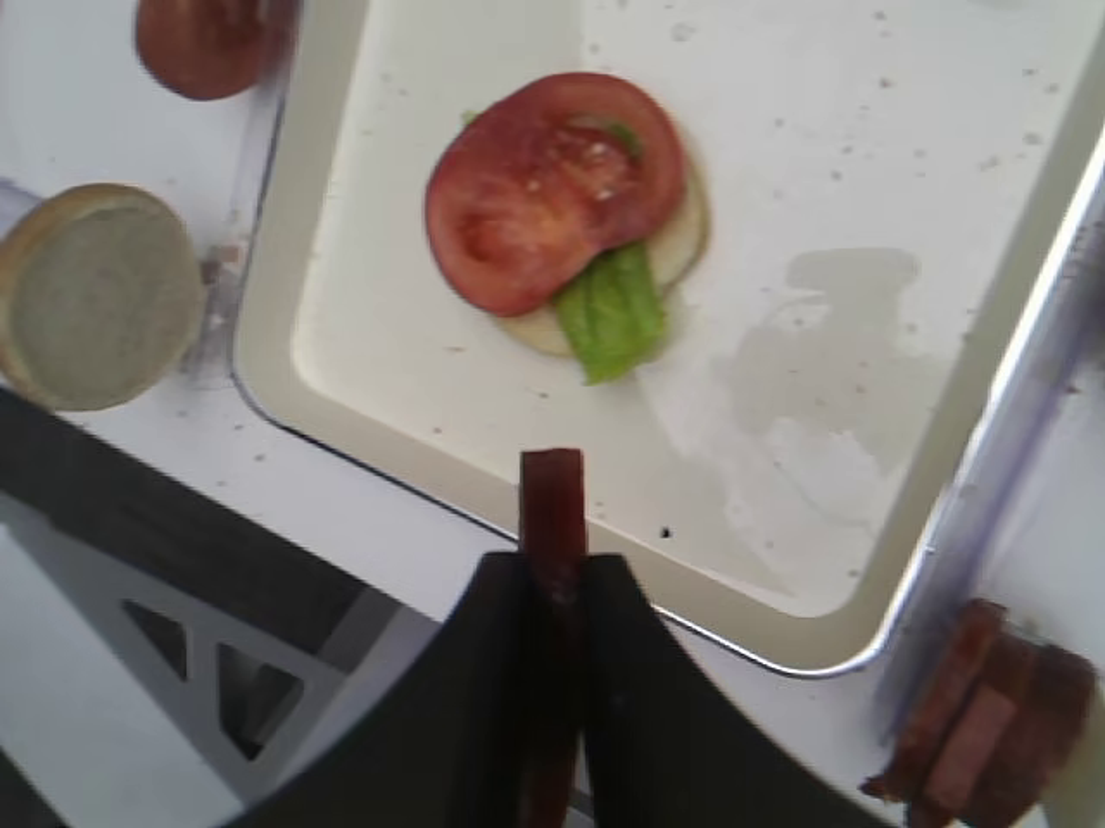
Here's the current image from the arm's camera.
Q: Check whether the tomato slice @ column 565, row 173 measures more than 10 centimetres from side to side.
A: no
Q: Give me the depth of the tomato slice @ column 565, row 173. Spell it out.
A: twenty-seven centimetres
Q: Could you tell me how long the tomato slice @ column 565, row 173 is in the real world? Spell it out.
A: nine centimetres
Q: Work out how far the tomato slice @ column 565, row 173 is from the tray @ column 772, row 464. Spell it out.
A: twelve centimetres
